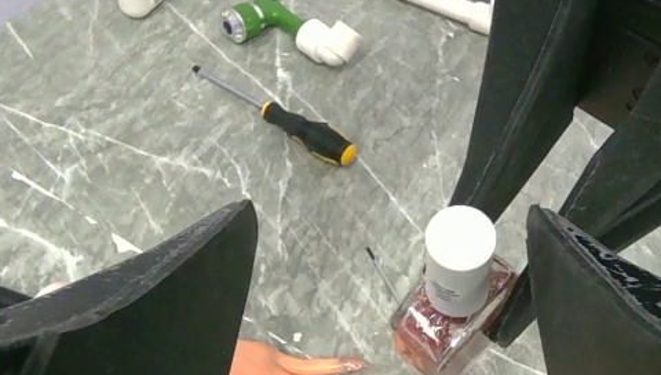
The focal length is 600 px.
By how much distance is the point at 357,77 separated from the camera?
63.4cm

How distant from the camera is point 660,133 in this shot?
122 millimetres

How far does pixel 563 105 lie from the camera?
172 mm

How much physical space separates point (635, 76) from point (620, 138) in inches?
1.61

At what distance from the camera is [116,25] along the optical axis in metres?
0.664

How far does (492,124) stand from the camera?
0.496ft

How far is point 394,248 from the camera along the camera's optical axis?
1.694ft

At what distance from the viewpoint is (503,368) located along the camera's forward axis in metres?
0.457

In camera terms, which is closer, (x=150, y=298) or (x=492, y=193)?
(x=150, y=298)

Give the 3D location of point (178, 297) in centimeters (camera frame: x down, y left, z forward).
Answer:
(1.9, 2.5, 10.8)

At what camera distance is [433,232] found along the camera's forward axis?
130 mm

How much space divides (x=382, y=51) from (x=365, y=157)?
0.152 meters

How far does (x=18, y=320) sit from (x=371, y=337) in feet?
1.334

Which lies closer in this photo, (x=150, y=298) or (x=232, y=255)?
(x=150, y=298)

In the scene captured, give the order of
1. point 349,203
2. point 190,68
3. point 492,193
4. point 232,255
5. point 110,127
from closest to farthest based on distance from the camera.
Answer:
point 232,255 → point 492,193 → point 349,203 → point 110,127 → point 190,68

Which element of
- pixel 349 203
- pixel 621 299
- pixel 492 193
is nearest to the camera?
pixel 621 299

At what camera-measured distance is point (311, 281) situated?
1.631 ft

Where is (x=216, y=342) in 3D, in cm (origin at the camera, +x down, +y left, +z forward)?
(3.1, 2.3, 12.8)

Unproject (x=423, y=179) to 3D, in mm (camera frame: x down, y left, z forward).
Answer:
(-7, -89, 560)

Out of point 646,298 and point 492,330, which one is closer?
point 646,298

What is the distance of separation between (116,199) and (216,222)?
17.22 inches

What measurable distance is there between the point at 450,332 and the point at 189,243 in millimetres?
73
